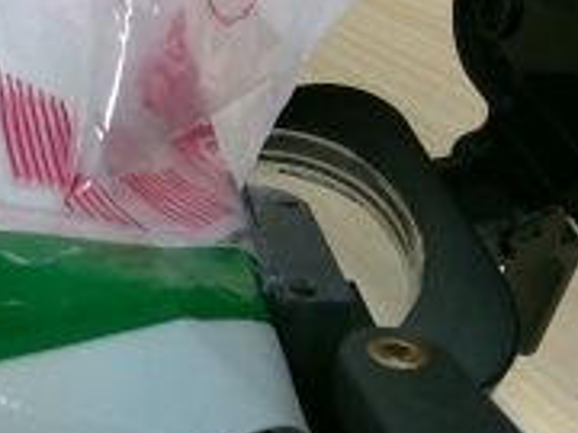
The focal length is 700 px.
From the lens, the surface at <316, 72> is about 28.3 cm away.
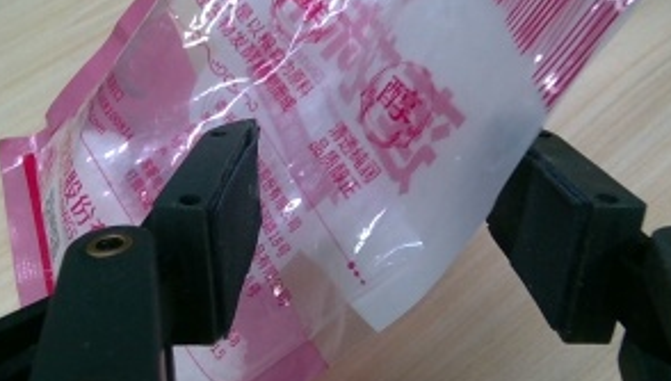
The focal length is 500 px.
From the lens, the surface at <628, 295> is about 7.5 cm away.
